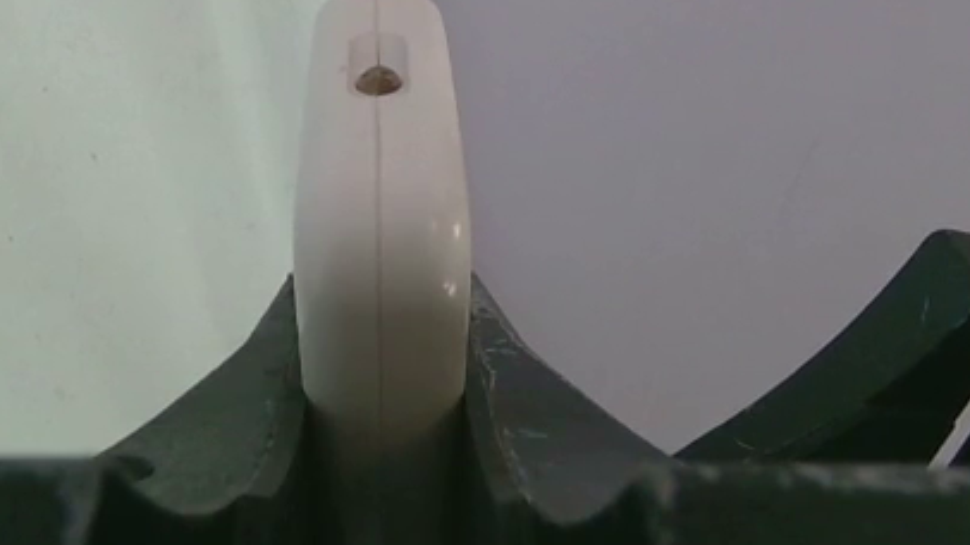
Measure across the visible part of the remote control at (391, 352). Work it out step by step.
Real span ≈ 1.7 cm
Edge pixels: (299, 352), (467, 352)
Apparent span = 467 - 299 = 168 px
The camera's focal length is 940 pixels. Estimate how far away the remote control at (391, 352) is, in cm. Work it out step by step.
Distance from the camera = focal length * real span / apparent span = 940 * 1.7 / 168 = 9.5 cm
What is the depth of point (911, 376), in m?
0.17
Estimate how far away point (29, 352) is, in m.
0.29
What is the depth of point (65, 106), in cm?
32.8
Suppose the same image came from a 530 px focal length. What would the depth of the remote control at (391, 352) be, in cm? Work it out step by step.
Distance from the camera = focal length * real span / apparent span = 530 * 1.7 / 168 = 5.4 cm
